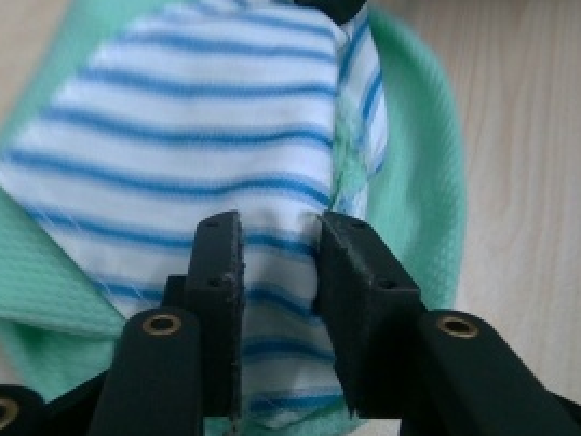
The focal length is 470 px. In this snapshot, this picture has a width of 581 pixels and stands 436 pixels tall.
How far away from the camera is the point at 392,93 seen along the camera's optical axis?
18.2 cm

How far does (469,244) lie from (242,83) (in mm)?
90

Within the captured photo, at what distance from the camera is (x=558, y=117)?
19.5 cm

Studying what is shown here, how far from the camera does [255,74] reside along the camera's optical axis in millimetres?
132

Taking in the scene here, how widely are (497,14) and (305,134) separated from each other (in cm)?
16.1

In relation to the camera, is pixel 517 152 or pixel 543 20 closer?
pixel 517 152

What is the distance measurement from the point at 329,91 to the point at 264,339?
0.205 ft

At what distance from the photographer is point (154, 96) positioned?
0.119 m

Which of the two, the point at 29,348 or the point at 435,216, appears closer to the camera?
the point at 29,348

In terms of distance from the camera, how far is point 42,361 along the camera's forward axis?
0.310 feet

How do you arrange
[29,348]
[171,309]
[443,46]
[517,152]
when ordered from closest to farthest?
[171,309] < [29,348] < [517,152] < [443,46]

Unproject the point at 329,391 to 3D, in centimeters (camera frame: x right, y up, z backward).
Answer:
(0.8, -3.6, -9.9)

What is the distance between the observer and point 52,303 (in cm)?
9.0

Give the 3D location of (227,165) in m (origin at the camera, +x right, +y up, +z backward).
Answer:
(-0.015, 0.012, -0.107)

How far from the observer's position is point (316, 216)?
0.098 metres

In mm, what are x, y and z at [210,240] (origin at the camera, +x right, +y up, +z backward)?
(-15, -4, -84)

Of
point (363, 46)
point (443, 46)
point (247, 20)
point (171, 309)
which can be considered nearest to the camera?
point (171, 309)

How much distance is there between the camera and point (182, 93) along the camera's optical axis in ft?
0.394

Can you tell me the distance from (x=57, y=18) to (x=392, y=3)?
0.465ft

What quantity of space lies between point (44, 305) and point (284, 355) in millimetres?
50

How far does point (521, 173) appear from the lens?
0.178 meters

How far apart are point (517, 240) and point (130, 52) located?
0.136 meters

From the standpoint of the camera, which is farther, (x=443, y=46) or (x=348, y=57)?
(x=443, y=46)
